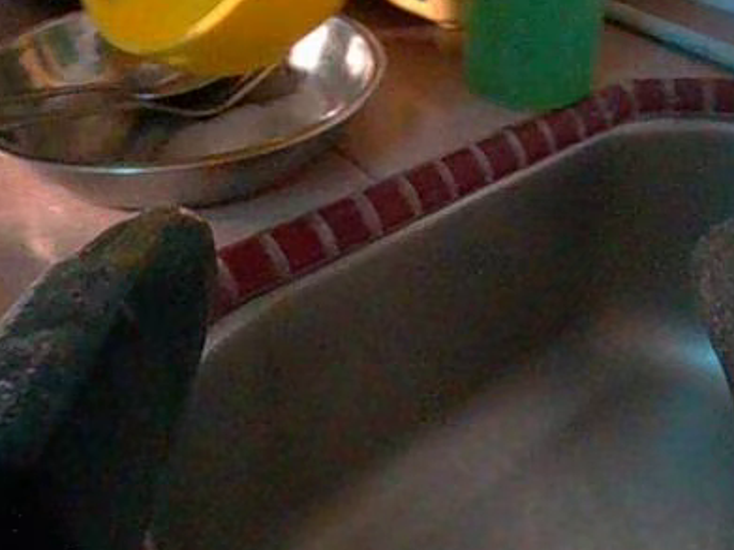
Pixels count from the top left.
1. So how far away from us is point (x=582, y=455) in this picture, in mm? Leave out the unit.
370
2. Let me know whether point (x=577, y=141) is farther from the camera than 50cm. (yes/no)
No
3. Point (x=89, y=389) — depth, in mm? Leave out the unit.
66
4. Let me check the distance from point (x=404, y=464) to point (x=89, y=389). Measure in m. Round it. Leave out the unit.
0.29
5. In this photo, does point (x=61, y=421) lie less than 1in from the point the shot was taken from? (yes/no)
No
